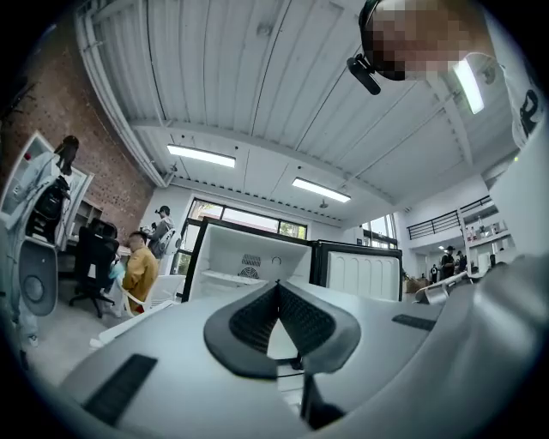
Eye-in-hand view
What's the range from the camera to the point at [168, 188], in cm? 306.2 centimeters
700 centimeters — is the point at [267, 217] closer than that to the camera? Yes
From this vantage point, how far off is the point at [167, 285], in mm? 1029 millimeters
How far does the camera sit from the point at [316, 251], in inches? 17.6 inches
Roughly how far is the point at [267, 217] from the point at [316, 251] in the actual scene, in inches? 136.9 inches
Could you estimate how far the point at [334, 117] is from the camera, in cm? 133.2 centimeters
